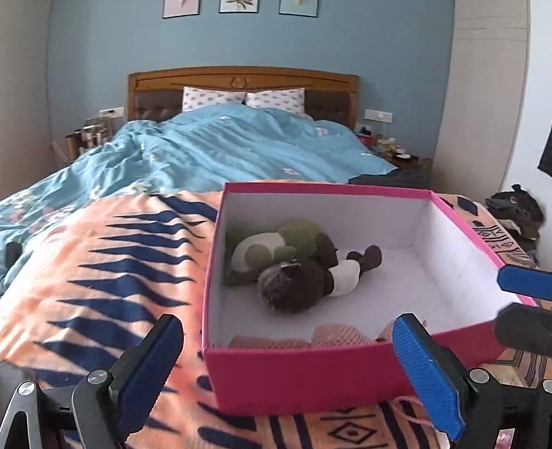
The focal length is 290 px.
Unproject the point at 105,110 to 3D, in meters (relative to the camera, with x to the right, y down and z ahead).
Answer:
(-1.433, -0.971, 1.964)

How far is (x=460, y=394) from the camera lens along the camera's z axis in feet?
0.18

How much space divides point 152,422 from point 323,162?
109.4 centimetres

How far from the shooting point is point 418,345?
8.4 centimetres

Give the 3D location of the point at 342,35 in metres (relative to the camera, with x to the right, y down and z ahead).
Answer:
(0.483, -1.440, 1.788)

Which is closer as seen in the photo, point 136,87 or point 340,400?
point 340,400

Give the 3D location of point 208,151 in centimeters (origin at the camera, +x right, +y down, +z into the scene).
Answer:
(-27.0, -29.2, 110.5)

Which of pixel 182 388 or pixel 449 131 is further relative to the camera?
pixel 449 131

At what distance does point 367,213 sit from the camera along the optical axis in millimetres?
384

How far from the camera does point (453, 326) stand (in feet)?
0.95

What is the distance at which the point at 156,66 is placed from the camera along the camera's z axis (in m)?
1.85

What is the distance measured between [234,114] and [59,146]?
5.818 ft

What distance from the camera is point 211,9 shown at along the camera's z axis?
1666 millimetres

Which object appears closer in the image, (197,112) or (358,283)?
(358,283)

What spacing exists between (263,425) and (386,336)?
13.5cm

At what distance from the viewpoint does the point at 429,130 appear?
2153 millimetres

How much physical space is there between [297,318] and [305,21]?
2171 millimetres

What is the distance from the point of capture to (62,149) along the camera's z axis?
2004 millimetres

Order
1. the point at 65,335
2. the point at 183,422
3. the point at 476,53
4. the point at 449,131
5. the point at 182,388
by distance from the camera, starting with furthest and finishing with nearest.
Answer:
the point at 449,131 > the point at 476,53 > the point at 65,335 > the point at 182,388 > the point at 183,422

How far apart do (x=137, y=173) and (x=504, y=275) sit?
3.446 feet

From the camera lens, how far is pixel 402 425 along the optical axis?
19.3cm

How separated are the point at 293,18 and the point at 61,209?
1.95 metres

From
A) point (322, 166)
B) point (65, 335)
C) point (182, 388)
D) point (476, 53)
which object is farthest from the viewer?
point (476, 53)
